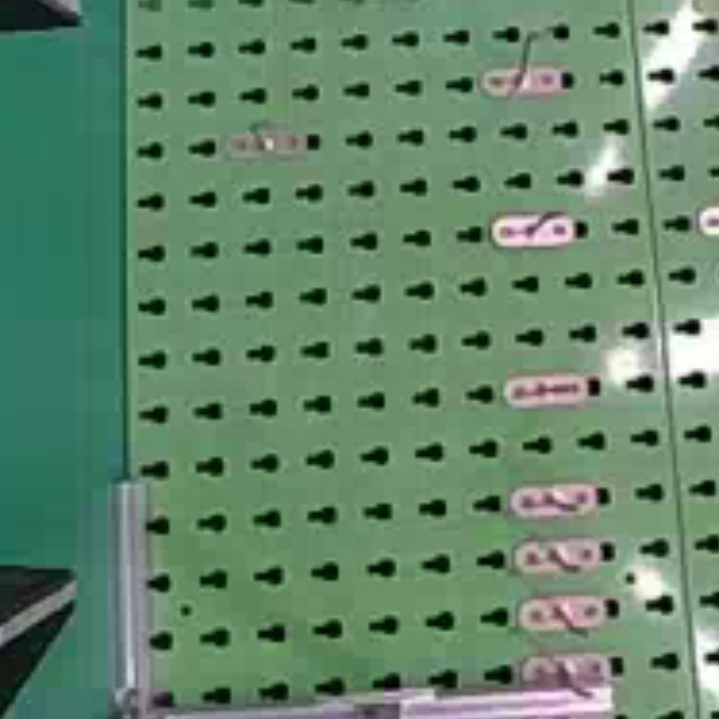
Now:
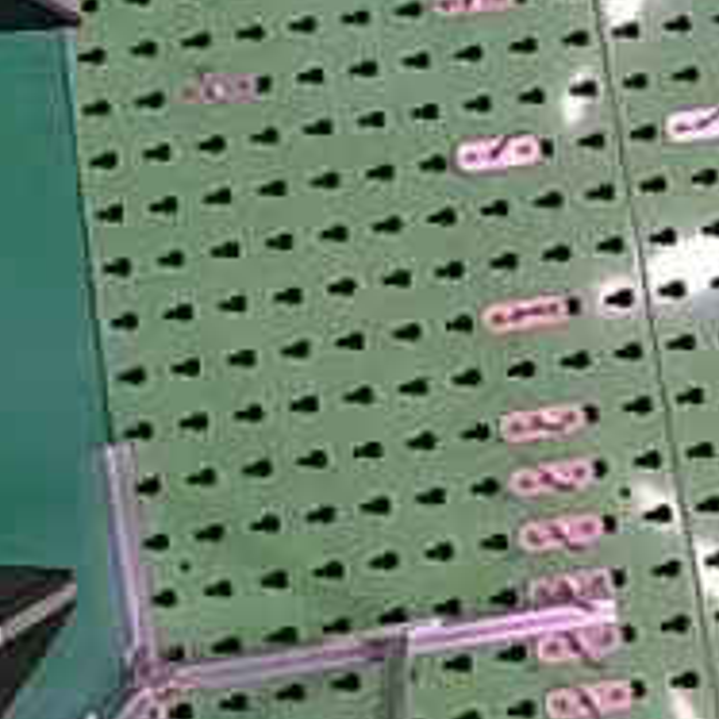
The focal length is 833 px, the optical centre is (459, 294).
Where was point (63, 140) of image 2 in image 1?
[112, 178]
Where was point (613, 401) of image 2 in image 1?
[626, 485]
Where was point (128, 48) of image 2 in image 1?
[187, 96]
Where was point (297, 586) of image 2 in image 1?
[295, 642]
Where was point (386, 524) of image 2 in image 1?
[389, 587]
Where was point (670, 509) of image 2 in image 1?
[673, 600]
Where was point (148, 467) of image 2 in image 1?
[159, 506]
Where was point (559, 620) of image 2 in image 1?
[554, 704]
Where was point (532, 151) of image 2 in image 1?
[567, 232]
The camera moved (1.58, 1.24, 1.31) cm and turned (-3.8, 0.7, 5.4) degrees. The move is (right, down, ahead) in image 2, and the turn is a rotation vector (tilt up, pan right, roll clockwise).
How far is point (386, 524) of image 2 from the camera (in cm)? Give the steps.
Match in image 1: (389, 587)
Lens distortion: small
With the camera's turn undone = (389, 587) rotated by (3.8, -0.7, -5.4) degrees = (405, 532)
Shift in x = 405 - 386 = 19 px
Pixels from centre = 405 - 459 = -54 px
Depth = (focal length × move right - pixels from centre × move ahead) / shift = (833 × 1.58 - (-54) × 1.31) / 19 = (1316.14 - (-70.74)) / 19 = 1386.88 / 19 = 73.0 cm
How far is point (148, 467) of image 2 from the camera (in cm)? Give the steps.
Match in image 1: (159, 506)
Lens distortion: small
With the camera's turn undone = (159, 506) rotated by (3.8, -0.7, -5.4) degrees = (171, 476)
Shift in x = 171 - 148 = 23 px
Pixels from centre = 171 - 459 = -288 px
Depth = (focal length × move right - pixels from centre × move ahead) / shift = (833 × 1.58 - (-288) × 1.31) / 23 = (1316.14 - (-377.28)) / 23 = 1693.42 / 23 = 73.6 cm
